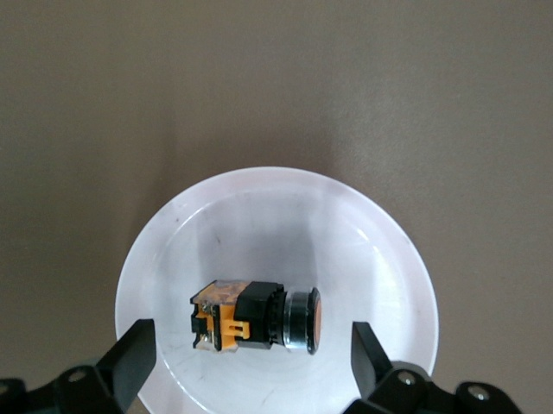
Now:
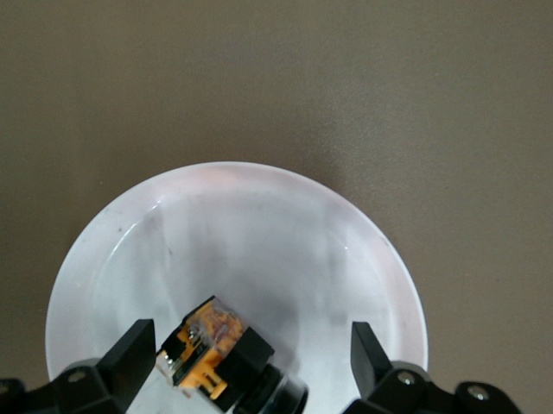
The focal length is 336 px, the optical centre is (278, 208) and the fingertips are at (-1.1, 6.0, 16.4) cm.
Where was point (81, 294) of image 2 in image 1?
[144, 273]
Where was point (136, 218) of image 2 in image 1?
[191, 212]
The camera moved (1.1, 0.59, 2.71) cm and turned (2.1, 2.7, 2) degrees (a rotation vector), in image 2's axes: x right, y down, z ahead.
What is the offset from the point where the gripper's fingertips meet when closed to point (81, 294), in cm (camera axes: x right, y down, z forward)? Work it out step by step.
Match in image 1: (144, 273)
Lens distortion: small
With the camera's turn undone = (144, 273) rotated by (-2.1, -2.7, -2) degrees = (127, 292)
Parallax in x = 127 − 81 = 46 px
Pixels from centre = 127 − 278 = -151 px
Depth = (focal length × move right − pixels from centre × move ahead) / parallax = (336 × 1.1 − (-151) × 2.71) / 46 = (369.6 − (-409.21)) / 46 = 778.81 / 46 = 16.9 cm
Right of the camera = (x − centre x) × depth / focal length = (81 − 278) × 16.9 / 336 = -9.9 cm
Down from the camera = (y − centre y) × depth / focal length = (294 − 208) × 16.9 / 336 = 4.3 cm
From the fingertips = (right, down, depth) − fingertips = (-9.9, 4.3, 16.9) − (-1.1, 6.0, 16.4) = (-8.8, -1.7, 0.5) cm
If I closed now, would that point be between the fingertips? no
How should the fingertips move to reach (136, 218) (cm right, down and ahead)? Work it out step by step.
Match in image 1: (191, 212)
Lens distortion: small
With the camera's turn undone = (191, 212) rotated by (-2.1, -2.7, -2) degrees = (174, 228)
Parallax in x = 174 − 136 = 38 px
Pixels from centre = 174 − 278 = -104 px
Depth = (focal length × move right − pixels from centre × move ahead) / parallax = (336 × 1.1 − (-104) × 2.71) / 38 = (369.6 − (-281.84)) / 38 = 651.44 / 38 = 17.1 cm
Right of the camera = (x − centre x) × depth / focal length = (136 − 278) × 17.1 / 336 = -7.2 cm
Down from the camera = (y − centre y) × depth / focal length = (218 − 208) × 17.1 / 336 = 0.5 cm
From the fingertips = (right, down, depth) − fingertips = (-7.2, 0.5, 17.1) − (-1.1, 6.0, 16.4) = (-6.1, -5.5, 0.7) cm
If I closed now, would that point be between the fingertips? no
